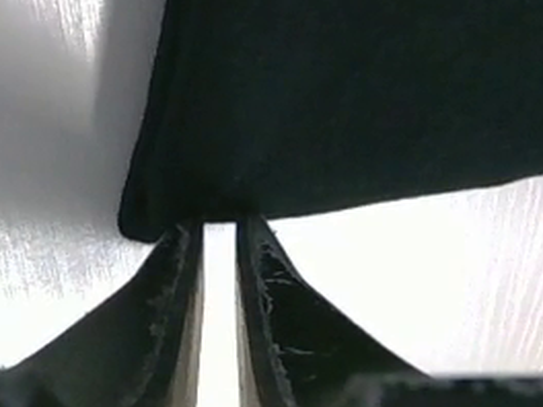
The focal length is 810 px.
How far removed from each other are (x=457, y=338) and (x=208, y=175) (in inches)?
4.93

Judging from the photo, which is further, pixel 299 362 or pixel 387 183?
pixel 387 183

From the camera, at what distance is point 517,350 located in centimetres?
26.8

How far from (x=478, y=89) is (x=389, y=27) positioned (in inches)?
1.29

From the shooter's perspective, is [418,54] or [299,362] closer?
[299,362]

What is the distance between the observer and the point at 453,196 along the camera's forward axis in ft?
0.63

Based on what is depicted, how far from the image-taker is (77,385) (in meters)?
0.07

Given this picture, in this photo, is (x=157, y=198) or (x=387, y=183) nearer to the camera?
(x=157, y=198)

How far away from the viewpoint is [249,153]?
0.466 ft

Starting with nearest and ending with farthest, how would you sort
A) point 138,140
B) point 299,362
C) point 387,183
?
point 299,362
point 138,140
point 387,183

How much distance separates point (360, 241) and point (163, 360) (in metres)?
0.10

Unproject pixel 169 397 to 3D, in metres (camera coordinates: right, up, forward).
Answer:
(-0.010, -0.019, 0.080)

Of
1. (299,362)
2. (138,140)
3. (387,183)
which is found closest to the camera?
(299,362)

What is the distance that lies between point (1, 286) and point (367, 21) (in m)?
0.08

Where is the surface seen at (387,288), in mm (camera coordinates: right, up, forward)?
(28, -20, 202)

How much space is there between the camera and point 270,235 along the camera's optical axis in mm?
131

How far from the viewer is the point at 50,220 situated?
13.2 cm

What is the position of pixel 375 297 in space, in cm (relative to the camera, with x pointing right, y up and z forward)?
(2.5, -2.2, 20.2)

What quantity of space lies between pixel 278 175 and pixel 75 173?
0.04m

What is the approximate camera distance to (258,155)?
144mm

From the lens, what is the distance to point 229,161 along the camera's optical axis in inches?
5.54

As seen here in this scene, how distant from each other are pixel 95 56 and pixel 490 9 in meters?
0.08

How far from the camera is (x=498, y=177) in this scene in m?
0.19
